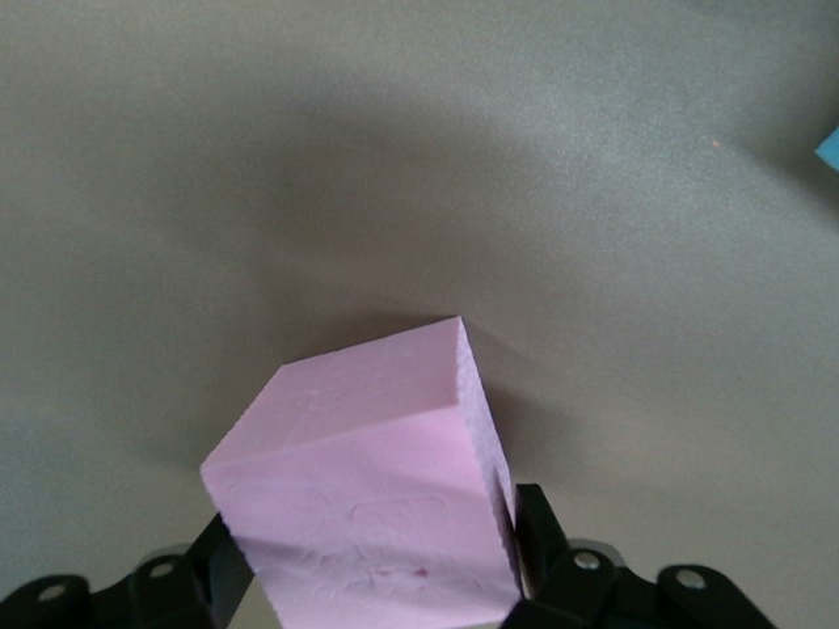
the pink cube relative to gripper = 0.00m left / 0.03m up / 0.05m back
